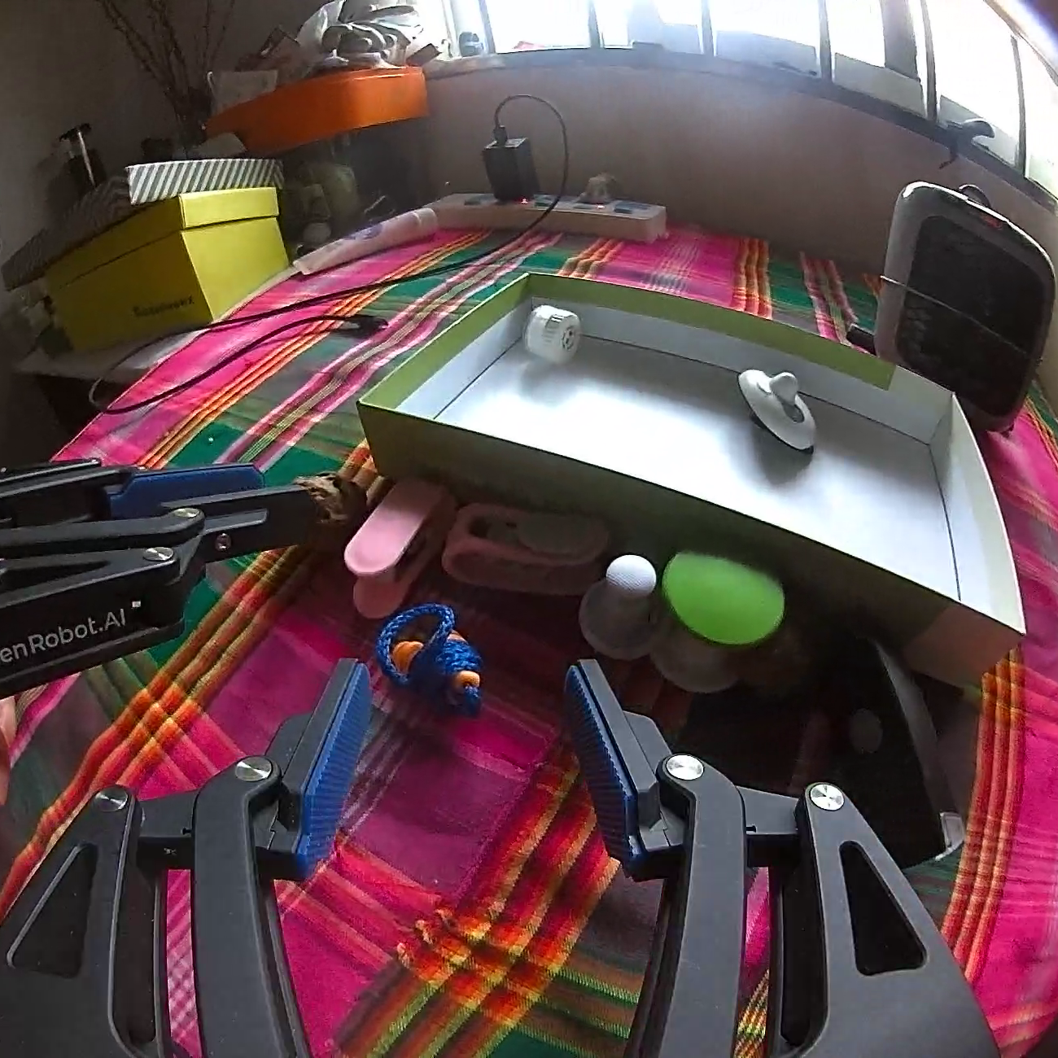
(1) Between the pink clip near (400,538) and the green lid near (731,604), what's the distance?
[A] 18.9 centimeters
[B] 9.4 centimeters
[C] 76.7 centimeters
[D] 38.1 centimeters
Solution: [B]
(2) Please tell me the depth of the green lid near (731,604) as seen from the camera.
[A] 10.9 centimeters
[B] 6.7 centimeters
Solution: [A]
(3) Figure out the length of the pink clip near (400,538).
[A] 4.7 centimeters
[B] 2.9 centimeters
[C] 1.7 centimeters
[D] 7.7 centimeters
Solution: [A]
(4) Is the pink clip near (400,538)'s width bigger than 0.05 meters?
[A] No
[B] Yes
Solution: [A]
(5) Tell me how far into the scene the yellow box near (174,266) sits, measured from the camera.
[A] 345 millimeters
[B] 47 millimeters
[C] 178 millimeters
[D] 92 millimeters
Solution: [A]
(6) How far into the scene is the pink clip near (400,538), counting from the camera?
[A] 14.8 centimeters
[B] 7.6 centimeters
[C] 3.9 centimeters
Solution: [A]
